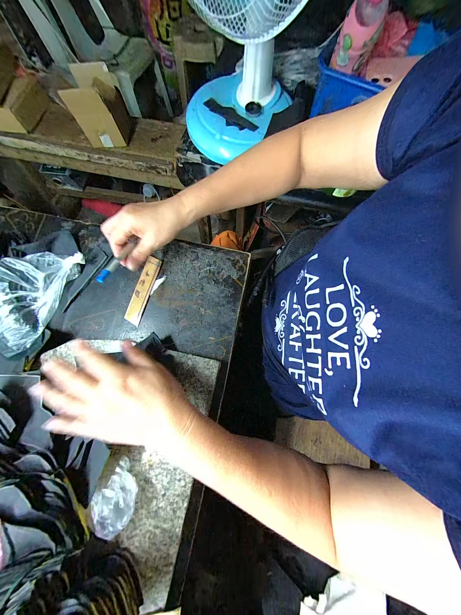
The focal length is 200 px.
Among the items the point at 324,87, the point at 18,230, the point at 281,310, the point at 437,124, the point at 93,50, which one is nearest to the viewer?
the point at 437,124

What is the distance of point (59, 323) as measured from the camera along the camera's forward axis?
317 mm

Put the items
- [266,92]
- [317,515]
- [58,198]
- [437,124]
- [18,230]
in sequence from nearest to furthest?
1. [437,124]
2. [317,515]
3. [18,230]
4. [266,92]
5. [58,198]

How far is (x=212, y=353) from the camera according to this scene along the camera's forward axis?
305 mm

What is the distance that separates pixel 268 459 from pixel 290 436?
0.343m

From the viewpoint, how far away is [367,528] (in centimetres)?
19.3

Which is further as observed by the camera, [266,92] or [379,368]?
[266,92]

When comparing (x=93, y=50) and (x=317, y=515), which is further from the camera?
(x=93, y=50)

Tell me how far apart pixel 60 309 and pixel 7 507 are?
23.8 centimetres

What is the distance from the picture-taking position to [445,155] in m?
0.145

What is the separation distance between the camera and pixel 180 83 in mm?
1324

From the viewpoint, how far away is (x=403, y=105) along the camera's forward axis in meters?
0.172

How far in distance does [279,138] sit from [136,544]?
1.809 feet

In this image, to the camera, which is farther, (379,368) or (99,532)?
(99,532)

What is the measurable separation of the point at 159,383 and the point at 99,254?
0.268m

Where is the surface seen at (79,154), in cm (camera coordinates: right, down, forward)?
(-62.5, -62.9, 81.7)

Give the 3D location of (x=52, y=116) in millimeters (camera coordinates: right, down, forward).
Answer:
(-722, -774, 802)

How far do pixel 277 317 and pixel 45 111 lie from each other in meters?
1.229

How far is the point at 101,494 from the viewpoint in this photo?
22.1 cm

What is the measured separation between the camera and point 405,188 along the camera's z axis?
171mm

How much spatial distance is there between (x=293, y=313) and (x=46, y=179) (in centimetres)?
145.6

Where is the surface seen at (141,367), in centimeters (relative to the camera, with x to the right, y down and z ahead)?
(-10.1, 6.8, 22.4)

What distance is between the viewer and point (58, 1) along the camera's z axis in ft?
3.721
